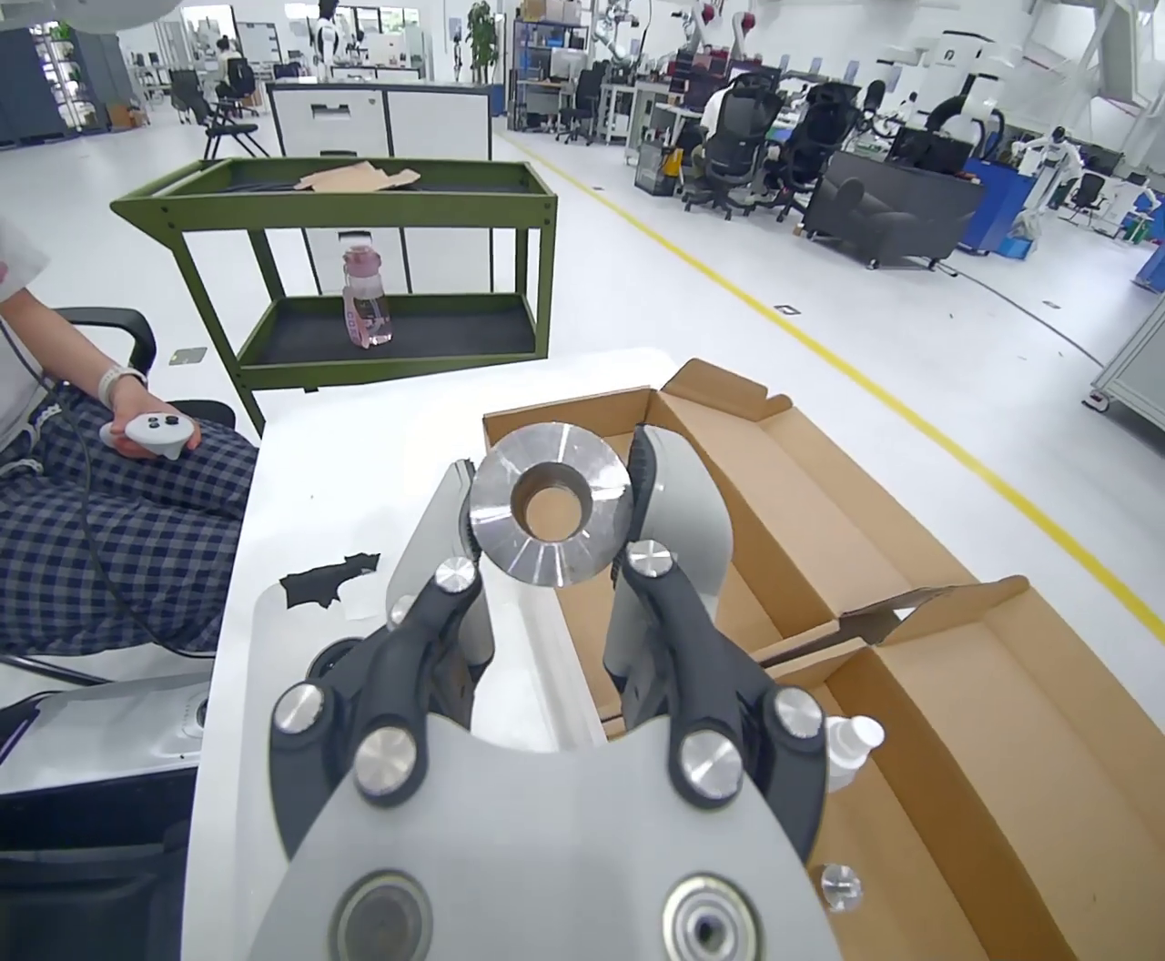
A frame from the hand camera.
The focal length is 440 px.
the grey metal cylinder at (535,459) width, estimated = 0.04 m
